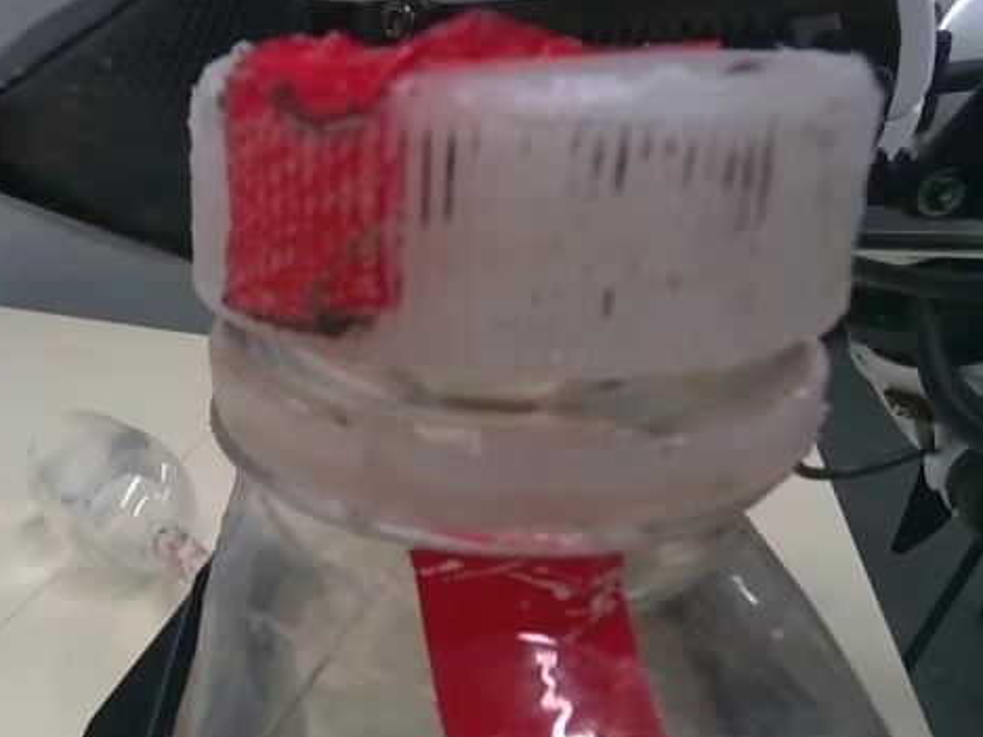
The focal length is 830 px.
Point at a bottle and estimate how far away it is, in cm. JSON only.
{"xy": [112, 492], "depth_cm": 35.9}
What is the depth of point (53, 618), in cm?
36.9
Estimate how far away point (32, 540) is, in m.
0.424
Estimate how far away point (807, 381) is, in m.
0.066
